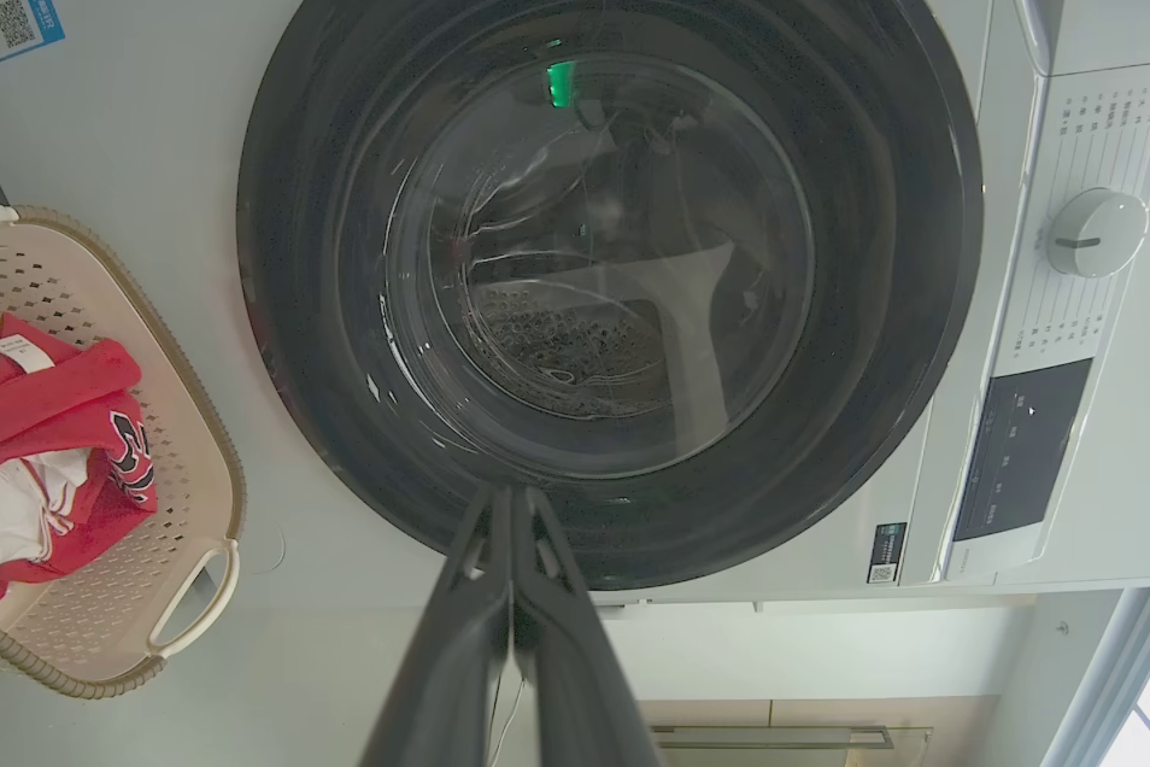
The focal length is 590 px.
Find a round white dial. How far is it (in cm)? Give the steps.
Position in the image: (1097, 230)
Opposite edges: (1082, 276), (1108, 188)
Apparent size = √((1108 − 1082)² + (276 − 188)²) = 92 px
Actual size ≈ 6.0 cm
Depth = focal length × actual size / apparent size = 590 × 6.0 / 92 = 38.5 cm
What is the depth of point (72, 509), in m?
0.36
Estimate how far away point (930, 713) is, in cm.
308.4
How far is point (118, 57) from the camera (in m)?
0.37
